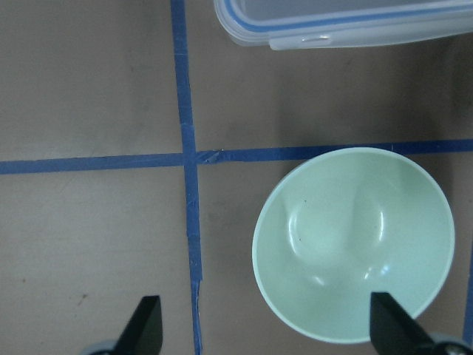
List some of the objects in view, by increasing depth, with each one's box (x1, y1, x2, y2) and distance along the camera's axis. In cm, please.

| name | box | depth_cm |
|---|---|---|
| clear plastic food container | [214, 0, 473, 50] | 17.7 |
| light green bowl | [252, 148, 455, 343] | 27.5 |

